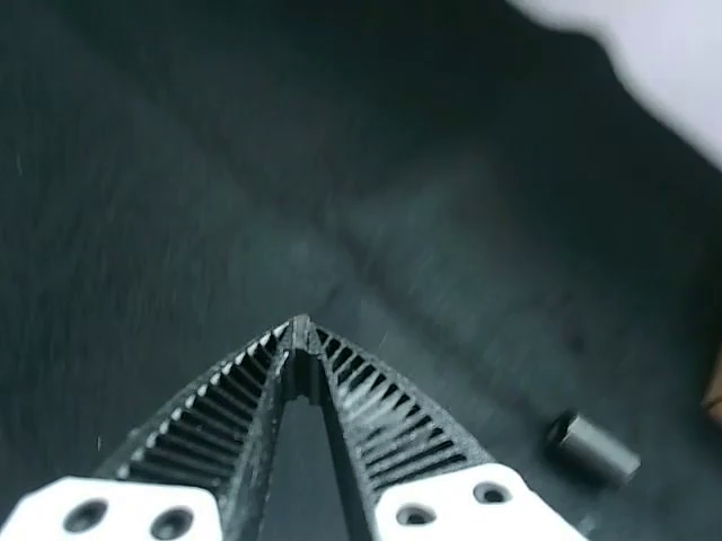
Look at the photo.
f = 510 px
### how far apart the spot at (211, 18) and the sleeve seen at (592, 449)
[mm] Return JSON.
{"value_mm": 294}

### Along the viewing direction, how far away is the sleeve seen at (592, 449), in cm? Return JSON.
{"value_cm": 22.2}

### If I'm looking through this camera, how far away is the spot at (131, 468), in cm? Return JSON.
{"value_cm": 7.9}

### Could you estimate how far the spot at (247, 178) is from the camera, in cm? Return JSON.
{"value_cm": 24.9}

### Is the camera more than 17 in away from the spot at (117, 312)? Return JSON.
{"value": false}

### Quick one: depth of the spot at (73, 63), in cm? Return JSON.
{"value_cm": 24.7}

